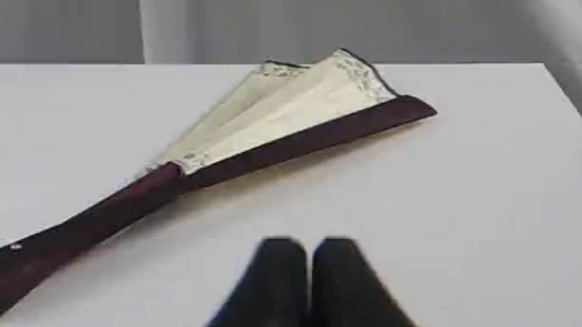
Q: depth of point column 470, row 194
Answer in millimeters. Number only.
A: 522
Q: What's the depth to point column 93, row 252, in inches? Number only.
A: 18.6
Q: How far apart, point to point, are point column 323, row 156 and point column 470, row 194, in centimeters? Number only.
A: 9.8
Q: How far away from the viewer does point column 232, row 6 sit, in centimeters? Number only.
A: 138.3
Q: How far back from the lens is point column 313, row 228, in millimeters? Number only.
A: 485
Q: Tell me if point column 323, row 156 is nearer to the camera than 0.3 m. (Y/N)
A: N
